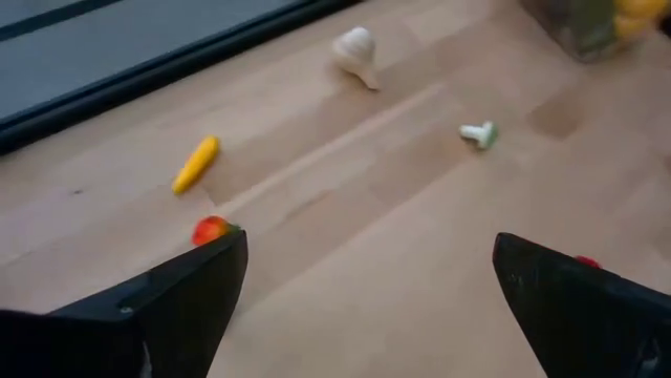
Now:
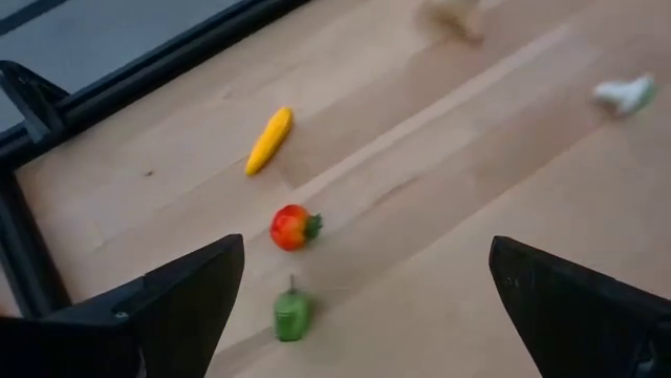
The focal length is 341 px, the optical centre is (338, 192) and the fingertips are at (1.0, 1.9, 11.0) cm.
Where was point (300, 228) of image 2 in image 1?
[219, 235]
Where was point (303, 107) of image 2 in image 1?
[228, 137]
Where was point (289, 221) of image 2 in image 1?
[210, 228]
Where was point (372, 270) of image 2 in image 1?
[286, 272]
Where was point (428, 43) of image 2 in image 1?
[335, 91]
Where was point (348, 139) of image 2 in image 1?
[267, 163]
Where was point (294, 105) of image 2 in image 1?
[220, 135]
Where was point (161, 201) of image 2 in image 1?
[89, 216]
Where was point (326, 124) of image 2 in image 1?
[249, 151]
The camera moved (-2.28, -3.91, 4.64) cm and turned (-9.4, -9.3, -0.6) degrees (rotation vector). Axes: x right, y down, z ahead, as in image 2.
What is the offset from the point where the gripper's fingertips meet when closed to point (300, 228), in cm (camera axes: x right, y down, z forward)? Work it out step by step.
Match in image 1: (219, 235)
Lens distortion: small
Without the rotation = (219, 235) rotated by (9.4, 9.3, 0.6) degrees = (279, 177)
Disparity in y = 177 - 228 = -51 px
Pixels from centre = 177 - 192 = -15 px
Depth = (focal length * move down - pixels from centre * move ahead) / disparity = (341 * (-3.91) - (-15) * 4.64) / (-51) = (-1333.31 - (-69.6)) / (-51) = -1263.71 / (-51) = 24.8 cm
Right of the camera = (x - centre x) * depth / focal length = (300 - 338) * 24.8 / 341 = -2.8 cm
Down from the camera = (y - centre y) * depth / focal length = (228 - 192) * 24.8 / 341 = 2.6 cm
From the fingertips = (right, down, depth) - fingertips = (-2.8, 2.6, 24.8) - (1.0, 1.9, 11.0) = (-3.8, 0.7, 13.8) cm
Between the fingers? no
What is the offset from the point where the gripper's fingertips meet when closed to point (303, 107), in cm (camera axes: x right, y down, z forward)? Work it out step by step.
Match in image 1: (228, 137)
Lens distortion: small
Without the rotation = (228, 137) rotated by (9.4, 9.3, 0.6) degrees = (284, 80)
Disparity in y = 80 - 107 = -27 px
Pixels from centre = 80 - 192 = -112 px
Depth = (focal length * move down - pixels from centre * move ahead) / disparity = (341 * (-3.91) - (-112) * 4.64) / (-27) = (-1333.31 - (-519.68)) / (-27) = -813.63 / (-27) = 30.1 cm
Right of the camera = (x - centre x) * depth / focal length = (303 - 338) * 30.1 / 341 = -3.1 cm
Down from the camera = (y - centre y) * depth / focal length = (107 - 192) * 30.1 / 341 = -7.5 cm
From the fingertips = (right, down, depth) - fingertips = (-3.1, -7.5, 30.1) - (1.0, 1.9, 11.0) = (-4.1, -9.4, 19.1) cm
Between the fingers? no
